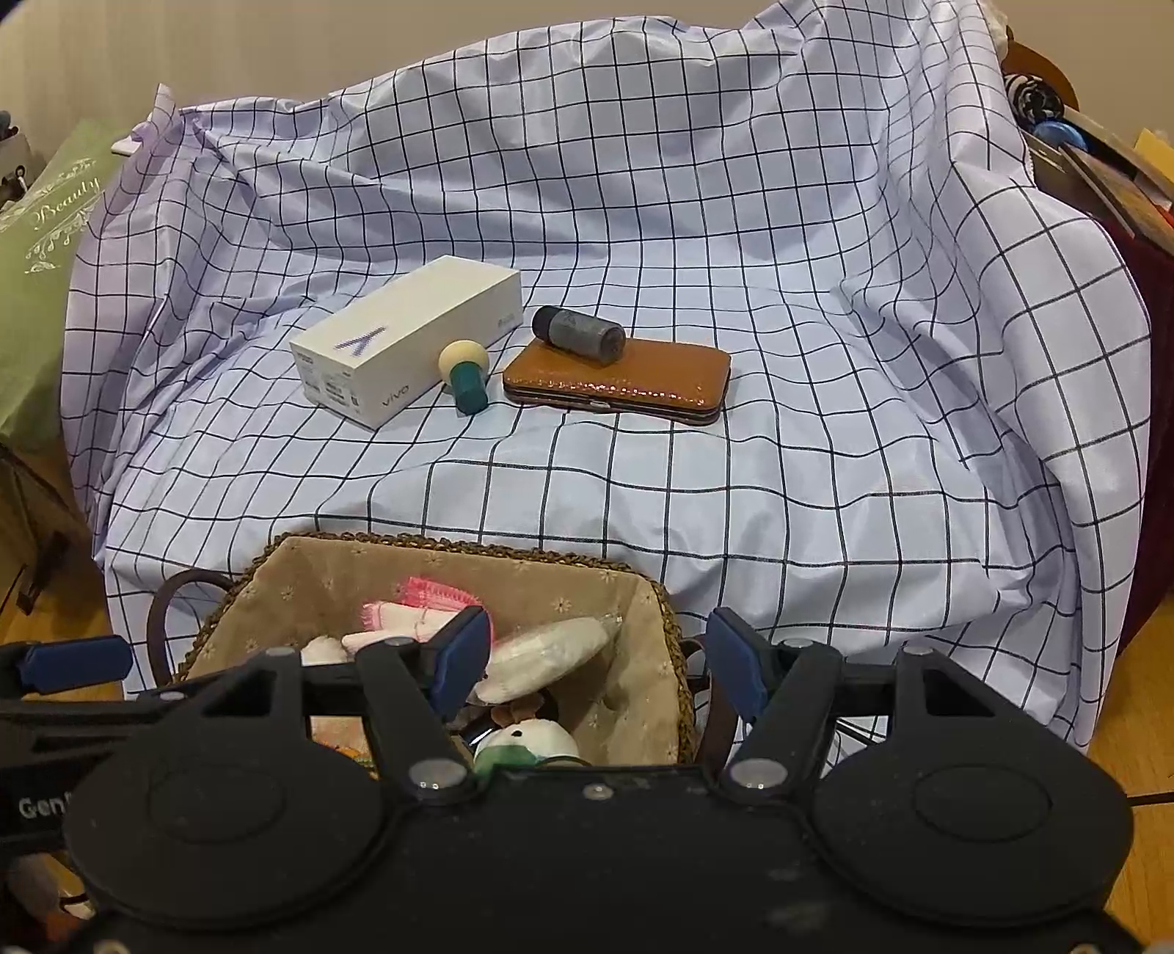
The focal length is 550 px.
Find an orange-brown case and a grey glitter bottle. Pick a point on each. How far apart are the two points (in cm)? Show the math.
Orange-brown case: at (666, 379), depth ≈ 36.0 cm
Grey glitter bottle: at (588, 336), depth ≈ 35.8 cm
Offset in the image plane ≈ 5.9 cm
Depth offset = 36.0 - 35.8 = 0.2 cm
Distance = sqrt(offset in the image plane^2 + depth offset^2) = sqrt(5.9^2 + 0.2^2) = 5.9 cm
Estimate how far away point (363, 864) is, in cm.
4.0
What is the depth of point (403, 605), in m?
0.295
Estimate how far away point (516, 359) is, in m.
0.393
